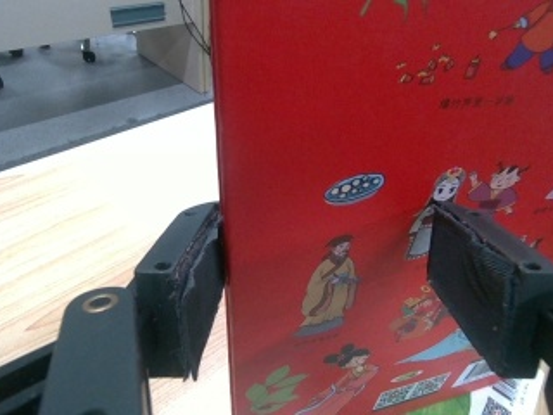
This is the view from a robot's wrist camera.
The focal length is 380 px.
depth reading for point (234, 142) - 71 millimetres
direct distance point (57, 83)–point (533, 37) - 1962 millimetres
point (305, 261)/point (61, 156) farther from lens - point (61, 156)
point (303, 218) camera depth - 87 millimetres
